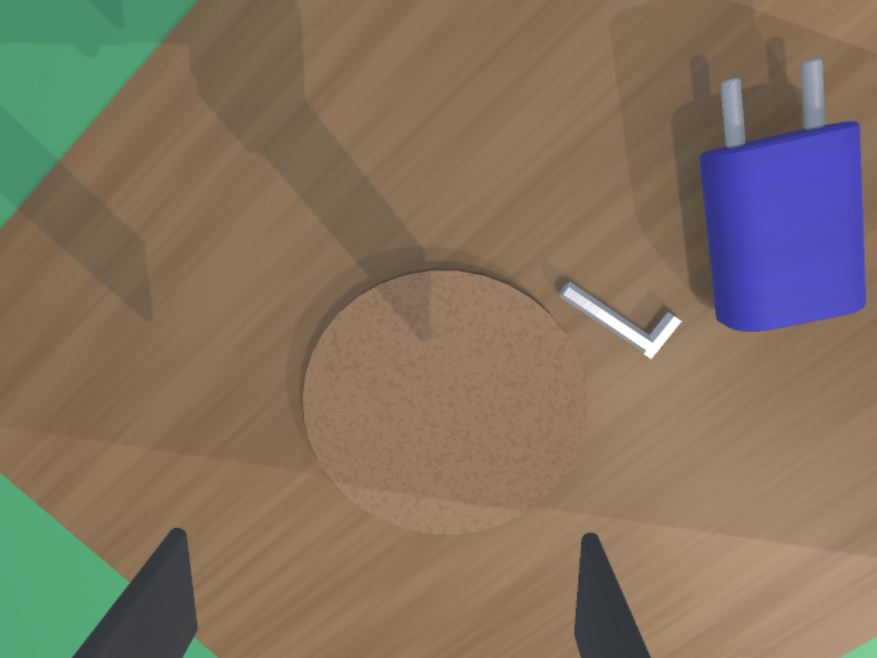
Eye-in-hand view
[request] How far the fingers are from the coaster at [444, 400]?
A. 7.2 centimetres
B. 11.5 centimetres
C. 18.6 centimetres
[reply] A
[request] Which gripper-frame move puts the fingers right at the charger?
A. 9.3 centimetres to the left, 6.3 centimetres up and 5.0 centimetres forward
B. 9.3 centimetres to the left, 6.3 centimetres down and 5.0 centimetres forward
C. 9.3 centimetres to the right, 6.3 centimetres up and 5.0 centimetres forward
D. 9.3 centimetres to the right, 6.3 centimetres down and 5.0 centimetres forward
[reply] C
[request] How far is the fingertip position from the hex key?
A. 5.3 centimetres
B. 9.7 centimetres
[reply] B
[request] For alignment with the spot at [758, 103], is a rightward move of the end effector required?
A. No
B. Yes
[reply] B
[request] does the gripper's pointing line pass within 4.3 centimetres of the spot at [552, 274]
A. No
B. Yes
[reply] A
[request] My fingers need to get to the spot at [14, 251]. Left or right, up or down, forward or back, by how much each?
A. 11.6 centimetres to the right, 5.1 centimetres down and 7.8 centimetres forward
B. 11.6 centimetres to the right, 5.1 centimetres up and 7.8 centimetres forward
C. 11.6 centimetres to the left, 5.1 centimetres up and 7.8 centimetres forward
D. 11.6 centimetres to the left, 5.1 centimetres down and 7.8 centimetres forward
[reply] C
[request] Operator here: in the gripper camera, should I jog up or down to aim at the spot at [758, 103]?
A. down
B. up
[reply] B
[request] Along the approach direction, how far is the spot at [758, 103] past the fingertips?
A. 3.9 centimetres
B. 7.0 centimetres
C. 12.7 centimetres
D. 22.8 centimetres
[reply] B
